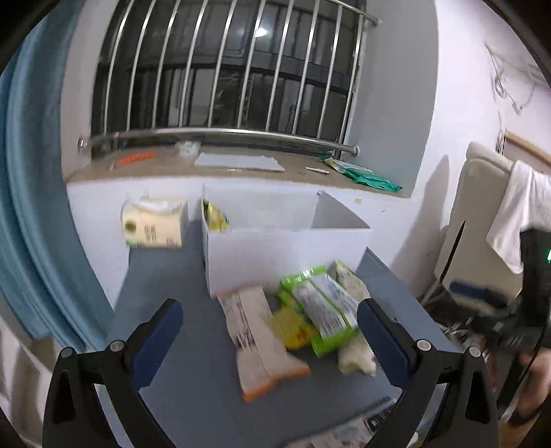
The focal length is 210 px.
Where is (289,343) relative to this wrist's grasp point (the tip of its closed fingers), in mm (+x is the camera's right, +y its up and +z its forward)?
(23, -97, 113)

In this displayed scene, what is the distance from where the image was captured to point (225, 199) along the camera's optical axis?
1.476ft

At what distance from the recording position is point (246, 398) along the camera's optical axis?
0.611ft

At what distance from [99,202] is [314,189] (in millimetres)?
568

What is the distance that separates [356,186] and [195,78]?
80.4cm

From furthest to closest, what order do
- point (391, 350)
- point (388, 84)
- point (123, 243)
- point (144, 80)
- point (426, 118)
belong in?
point (388, 84) → point (144, 80) → point (426, 118) → point (123, 243) → point (391, 350)

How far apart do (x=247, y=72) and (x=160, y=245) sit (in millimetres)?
773

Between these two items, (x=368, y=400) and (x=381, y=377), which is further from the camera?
(x=381, y=377)

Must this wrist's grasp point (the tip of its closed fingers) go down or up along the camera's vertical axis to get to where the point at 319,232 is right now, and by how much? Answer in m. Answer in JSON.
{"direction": "up", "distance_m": 0.045}

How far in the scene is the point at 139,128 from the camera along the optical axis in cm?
70.7

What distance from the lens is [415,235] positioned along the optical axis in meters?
0.82

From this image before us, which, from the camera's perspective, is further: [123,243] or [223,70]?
[223,70]

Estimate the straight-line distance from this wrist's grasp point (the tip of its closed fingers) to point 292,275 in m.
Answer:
0.22

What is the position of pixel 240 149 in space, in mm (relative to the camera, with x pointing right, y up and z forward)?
(-145, 420, 922)

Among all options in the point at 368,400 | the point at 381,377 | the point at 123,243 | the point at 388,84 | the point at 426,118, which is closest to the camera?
the point at 368,400

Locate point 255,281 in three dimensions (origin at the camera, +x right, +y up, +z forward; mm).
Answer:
(-26, -67, 330)

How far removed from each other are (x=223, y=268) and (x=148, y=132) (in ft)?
2.57

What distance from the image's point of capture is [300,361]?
0.21 metres

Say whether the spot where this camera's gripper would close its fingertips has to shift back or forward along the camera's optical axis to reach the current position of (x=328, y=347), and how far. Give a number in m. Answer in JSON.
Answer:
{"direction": "forward", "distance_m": 0.090}

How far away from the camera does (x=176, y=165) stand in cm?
54.1

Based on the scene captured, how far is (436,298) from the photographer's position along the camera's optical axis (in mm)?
1183

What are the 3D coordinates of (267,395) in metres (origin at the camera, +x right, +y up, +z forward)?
(-0.004, -0.183, 0.198)

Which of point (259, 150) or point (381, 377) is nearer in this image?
point (381, 377)

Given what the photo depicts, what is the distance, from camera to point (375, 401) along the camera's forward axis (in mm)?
191

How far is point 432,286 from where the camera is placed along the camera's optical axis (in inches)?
44.09

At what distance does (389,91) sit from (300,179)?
697 mm

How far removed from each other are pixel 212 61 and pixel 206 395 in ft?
3.50
